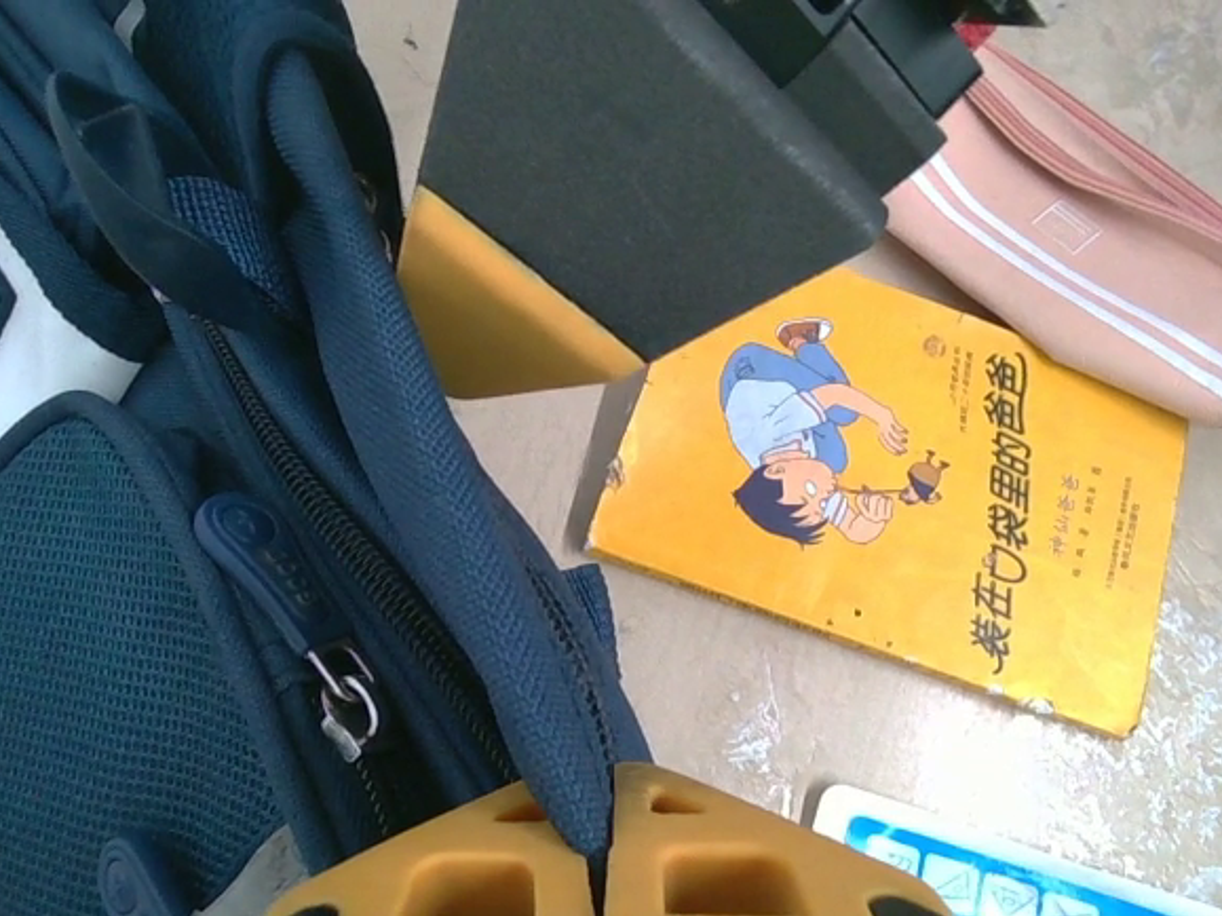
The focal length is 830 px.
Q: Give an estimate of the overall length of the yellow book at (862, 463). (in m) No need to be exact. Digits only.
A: 0.21
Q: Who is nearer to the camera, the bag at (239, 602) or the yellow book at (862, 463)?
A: bag
